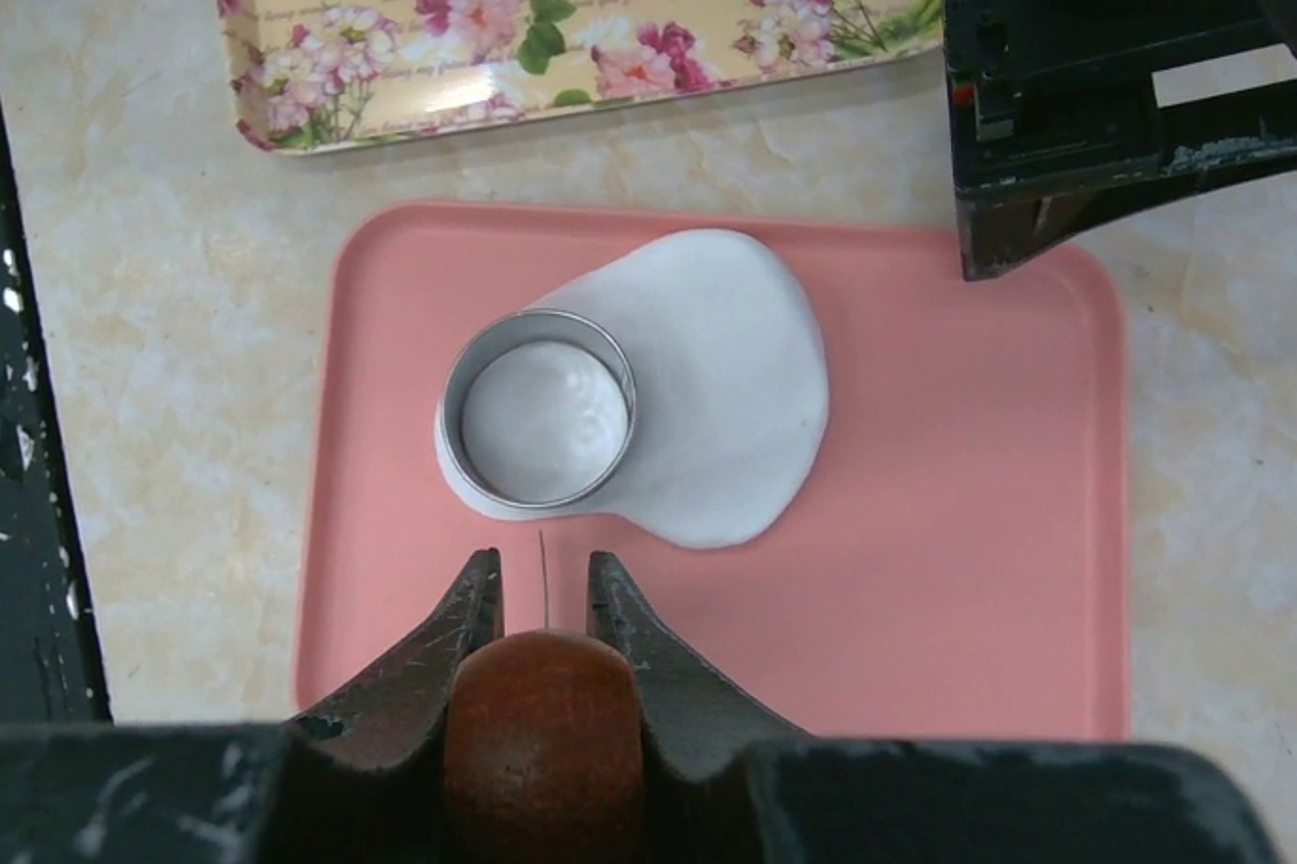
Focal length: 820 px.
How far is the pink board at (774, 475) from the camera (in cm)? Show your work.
True size ~ 31.4 cm
Edges: (318, 449), (1124, 495)
Apparent size = sqrt((1124 - 318)**2 + (495 - 449)**2) = 807 px
Distance = focal length * true size / apparent size = 820 * 31.4 / 807 = 31.9 cm
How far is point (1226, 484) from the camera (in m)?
0.316
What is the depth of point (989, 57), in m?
0.225
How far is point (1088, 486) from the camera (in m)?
0.315
